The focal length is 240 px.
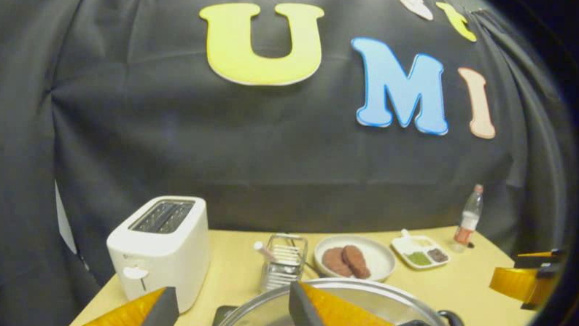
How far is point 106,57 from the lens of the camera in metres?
0.486

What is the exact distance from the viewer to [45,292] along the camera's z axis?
27.2cm

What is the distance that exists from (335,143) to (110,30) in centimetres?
81.8

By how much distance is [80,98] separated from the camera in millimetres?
477

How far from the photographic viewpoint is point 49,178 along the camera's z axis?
400mm

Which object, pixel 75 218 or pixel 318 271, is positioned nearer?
pixel 318 271

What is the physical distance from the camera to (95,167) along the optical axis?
1.716 ft

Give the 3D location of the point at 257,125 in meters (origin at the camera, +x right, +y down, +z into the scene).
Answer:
(-0.080, -0.111, 0.602)

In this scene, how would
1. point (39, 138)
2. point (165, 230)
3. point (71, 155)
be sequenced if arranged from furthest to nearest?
point (71, 155)
point (39, 138)
point (165, 230)

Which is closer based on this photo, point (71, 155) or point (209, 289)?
point (209, 289)

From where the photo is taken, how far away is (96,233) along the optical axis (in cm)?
55.0

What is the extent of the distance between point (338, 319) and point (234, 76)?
61.7 centimetres

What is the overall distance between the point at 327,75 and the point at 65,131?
0.811 meters

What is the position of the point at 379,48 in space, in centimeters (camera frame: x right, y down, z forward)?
(31.7, -41.5, 63.2)

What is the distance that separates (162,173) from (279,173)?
32.9cm

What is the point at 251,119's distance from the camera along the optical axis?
23.46 inches

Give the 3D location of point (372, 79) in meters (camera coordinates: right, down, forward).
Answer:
(0.264, -0.286, 0.640)

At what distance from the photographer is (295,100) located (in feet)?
1.996

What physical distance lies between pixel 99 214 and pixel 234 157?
494 mm

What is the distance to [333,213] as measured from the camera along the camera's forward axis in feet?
2.237

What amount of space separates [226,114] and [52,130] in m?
0.555

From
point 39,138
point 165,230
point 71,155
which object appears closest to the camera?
point 165,230
